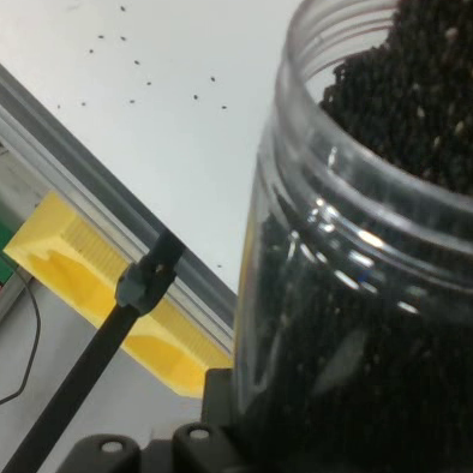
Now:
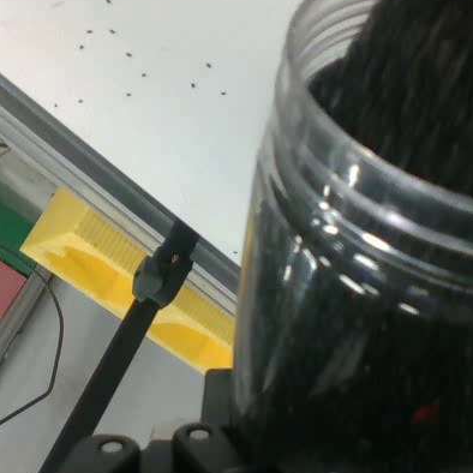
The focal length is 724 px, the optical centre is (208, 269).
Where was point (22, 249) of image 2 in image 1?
[5, 249]
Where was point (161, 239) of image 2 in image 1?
[146, 250]
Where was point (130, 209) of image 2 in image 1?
[118, 218]
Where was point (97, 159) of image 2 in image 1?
[91, 166]
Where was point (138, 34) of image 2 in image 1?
[148, 43]
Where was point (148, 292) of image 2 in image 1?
[129, 298]
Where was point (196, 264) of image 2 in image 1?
[178, 278]
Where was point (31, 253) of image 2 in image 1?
[14, 255]
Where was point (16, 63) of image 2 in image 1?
[24, 61]
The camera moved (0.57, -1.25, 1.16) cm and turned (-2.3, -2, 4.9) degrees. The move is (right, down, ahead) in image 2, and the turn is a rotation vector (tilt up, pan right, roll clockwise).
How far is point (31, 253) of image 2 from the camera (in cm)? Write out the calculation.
In image 1: (14, 255)
Lens distortion: small
With the camera's turn undone = (14, 255) rotated by (2.3, 2, -4.9) degrees = (39, 242)
Parallax in y = 242 − 253 = -11 px
Pixels from centre = 242 − 269 = -27 px
Depth = (focal length × move down − pixels from centre × move ahead) / parallax = (724 × (-1.25) − (-27) × 1.16) / (-11) = (-905 − (-31.32)) / (-11) = -873.68 / (-11) = 79.4 cm
